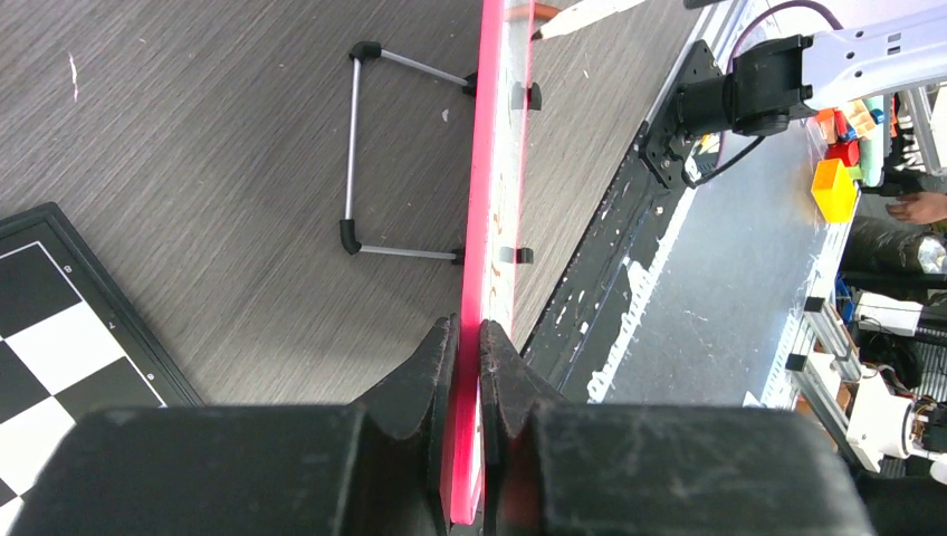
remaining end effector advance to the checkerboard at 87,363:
0.04 metres.
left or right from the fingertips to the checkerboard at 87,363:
Left.
